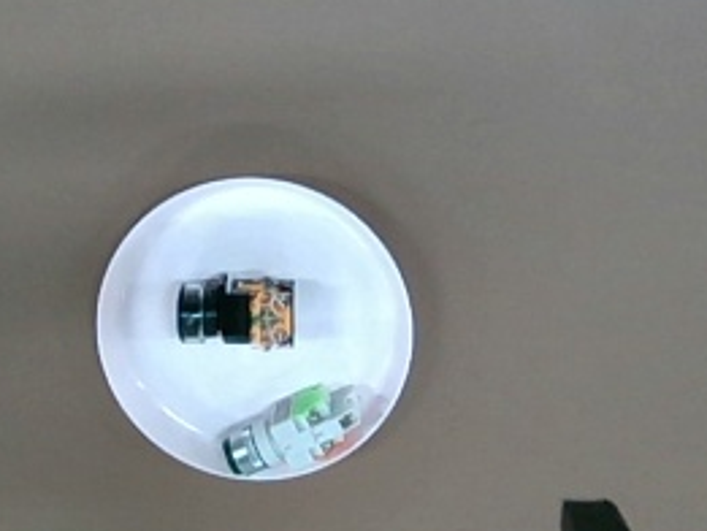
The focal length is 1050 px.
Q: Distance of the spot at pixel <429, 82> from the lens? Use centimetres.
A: I'd estimate 58.8 cm.
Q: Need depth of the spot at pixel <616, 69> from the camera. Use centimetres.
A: I'd say 58.3 cm.
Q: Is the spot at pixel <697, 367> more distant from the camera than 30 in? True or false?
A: False.
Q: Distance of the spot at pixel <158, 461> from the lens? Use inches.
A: Close to 26.0 in.
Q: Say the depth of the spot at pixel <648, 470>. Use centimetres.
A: 65.2 cm from the camera.
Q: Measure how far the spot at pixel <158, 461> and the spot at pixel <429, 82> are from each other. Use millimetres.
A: Straight line: 286 mm.
